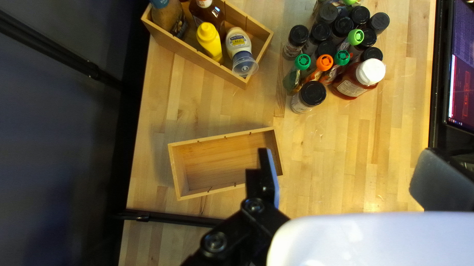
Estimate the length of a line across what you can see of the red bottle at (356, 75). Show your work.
True span ≈ 7.1 cm
Opposite edges: (350, 64), (365, 91)
Span in pixels = √((365 − 350)² + (91 − 64)²) = 31 px
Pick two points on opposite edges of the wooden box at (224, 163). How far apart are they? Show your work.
True span ≈ 26.4 cm
Opposite edges: (172, 172), (278, 154)
Span in pixels = √((278 − 172)² + (172 − 154)²) = 108 px
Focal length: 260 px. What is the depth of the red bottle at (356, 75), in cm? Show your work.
Distance = focal length × true span ÷ span in pixels = 260 × 7.1 ÷ 31 = 59.5 cm
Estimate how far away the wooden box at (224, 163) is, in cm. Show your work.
Distance = focal length × true span ÷ span in pixels = 260 × 26.4 ÷ 108 = 63.6 cm
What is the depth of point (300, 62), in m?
0.536
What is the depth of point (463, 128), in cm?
70.4
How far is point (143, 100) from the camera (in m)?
0.692
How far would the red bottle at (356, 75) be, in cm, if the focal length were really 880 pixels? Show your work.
Distance = focal length × true span ÷ span in pixels = 880 × 7.1 ÷ 31 = 201.5 cm
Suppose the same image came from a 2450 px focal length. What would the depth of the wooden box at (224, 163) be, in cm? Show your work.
Distance = focal length × true span ÷ span in pixels = 2450 × 26.4 ÷ 108 = 598.9 cm
